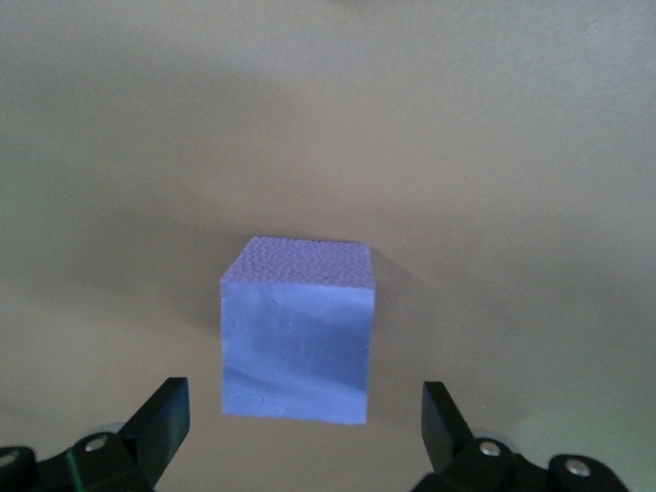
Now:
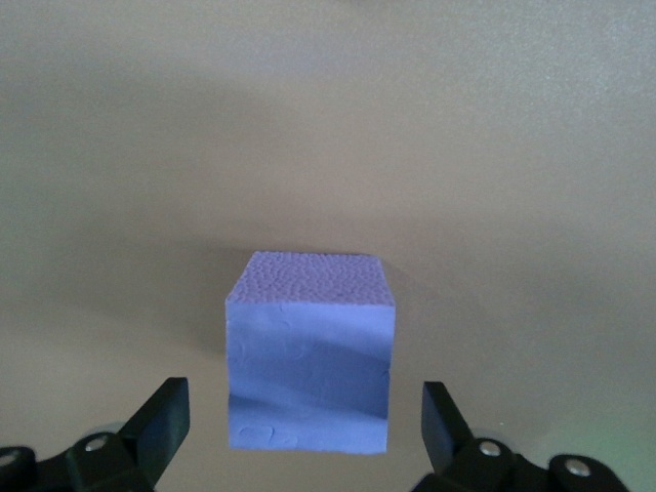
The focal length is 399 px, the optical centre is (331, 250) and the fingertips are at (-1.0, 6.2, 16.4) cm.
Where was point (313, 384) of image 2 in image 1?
[299, 358]
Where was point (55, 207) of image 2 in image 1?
[71, 190]
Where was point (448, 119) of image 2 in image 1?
[435, 116]
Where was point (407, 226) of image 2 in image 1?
[397, 216]
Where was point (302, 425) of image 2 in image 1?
[289, 395]
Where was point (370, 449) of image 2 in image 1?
[351, 420]
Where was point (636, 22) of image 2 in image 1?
[615, 27]
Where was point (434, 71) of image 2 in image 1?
[422, 71]
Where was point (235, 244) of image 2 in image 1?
[235, 229]
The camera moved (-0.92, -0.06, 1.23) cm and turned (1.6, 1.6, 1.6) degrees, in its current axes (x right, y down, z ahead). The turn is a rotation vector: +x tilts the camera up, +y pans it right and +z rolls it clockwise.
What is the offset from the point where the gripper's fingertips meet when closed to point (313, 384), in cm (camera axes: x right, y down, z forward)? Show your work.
In image 1: (299, 358)
Lens distortion: small
Without the rotation = (299, 358) rotated by (-1.6, -1.6, -1.6) degrees = (291, 371)
Disparity in x = 291 - 313 = -22 px
Pixels from centre = 291 - 331 = -40 px
Depth = (focal length × move right - pixels from centre × move ahead) / disparity = (399 × (-0.92) - (-40) × 1.23) / (-22) = (-367.08 - (-49.2)) / (-22) = -317.88 / (-22) = 14.4 cm
Right of the camera = (x - centre x) × depth / focal length = (313 - 331) × 14.4 / 399 = -0.6 cm
Down from the camera = (y - centre y) × depth / focal length = (384 - 250) × 14.4 / 399 = 4.8 cm
Offset = (right, down, depth) - fingertips = (-0.6, 4.8, 14.4) - (-1.0, 6.2, 16.4) = (0.4, -1.4, -2.0) cm
Between the fingers? maybe
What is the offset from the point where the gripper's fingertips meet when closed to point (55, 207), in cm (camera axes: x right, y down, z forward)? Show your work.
In image 1: (71, 190)
Lens distortion: small
Without the rotation = (71, 190) rotated by (-1.6, -1.6, -1.6) degrees = (54, 208)
Disparity in x = 54 - 55 = -1 px, too small to triangulate
Estimated depth ≈ 18.7 cm
Right of the camera ≈ -13.1 cm
Down from the camera ≈ -2.0 cm
Offset = (right, down, depth) - fingertips = (-13.1, -2.0, 18.7) - (-1.0, 6.2, 16.4) = (-12.1, -8.2, 2.3) cm
Between the fingers? no
